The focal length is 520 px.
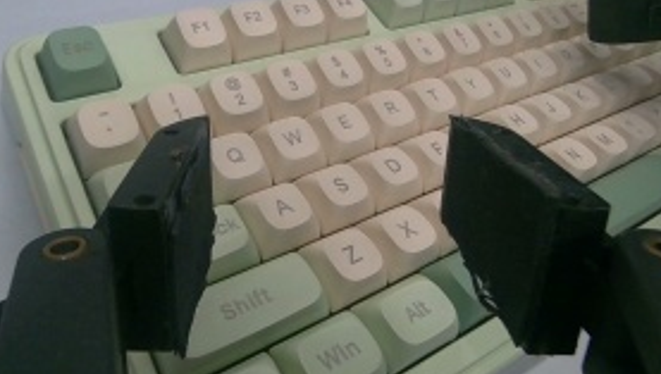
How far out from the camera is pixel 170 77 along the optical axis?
0.150 meters

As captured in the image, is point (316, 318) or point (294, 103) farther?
point (294, 103)

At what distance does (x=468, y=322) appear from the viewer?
0.135 metres

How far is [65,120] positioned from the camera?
0.131m

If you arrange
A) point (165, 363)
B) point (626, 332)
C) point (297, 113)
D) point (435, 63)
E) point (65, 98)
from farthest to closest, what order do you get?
point (435, 63) > point (297, 113) > point (65, 98) > point (165, 363) > point (626, 332)

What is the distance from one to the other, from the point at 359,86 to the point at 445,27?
0.169 feet

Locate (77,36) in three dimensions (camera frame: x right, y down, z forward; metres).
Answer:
(-0.070, -0.042, 0.134)

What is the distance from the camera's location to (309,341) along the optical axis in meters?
0.115

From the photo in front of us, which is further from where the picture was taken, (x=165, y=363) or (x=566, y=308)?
(x=165, y=363)

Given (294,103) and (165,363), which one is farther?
(294,103)

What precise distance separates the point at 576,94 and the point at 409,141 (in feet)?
0.264

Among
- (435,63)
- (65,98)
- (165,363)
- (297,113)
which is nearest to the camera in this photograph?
(165,363)

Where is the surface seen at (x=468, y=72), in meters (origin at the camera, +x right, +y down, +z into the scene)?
(0.048, -0.041, 0.186)

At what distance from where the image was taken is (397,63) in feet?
0.573

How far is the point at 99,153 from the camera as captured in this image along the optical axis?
0.401ft

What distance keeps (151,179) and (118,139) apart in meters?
0.058

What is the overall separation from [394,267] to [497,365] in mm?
34

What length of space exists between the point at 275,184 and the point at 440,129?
60mm

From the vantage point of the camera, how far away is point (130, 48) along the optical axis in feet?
0.495

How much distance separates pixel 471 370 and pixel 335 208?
5.0 centimetres

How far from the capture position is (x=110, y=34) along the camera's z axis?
0.151 metres

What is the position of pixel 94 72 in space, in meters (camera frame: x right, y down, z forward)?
(-0.065, -0.031, 0.133)

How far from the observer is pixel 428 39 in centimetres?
18.6
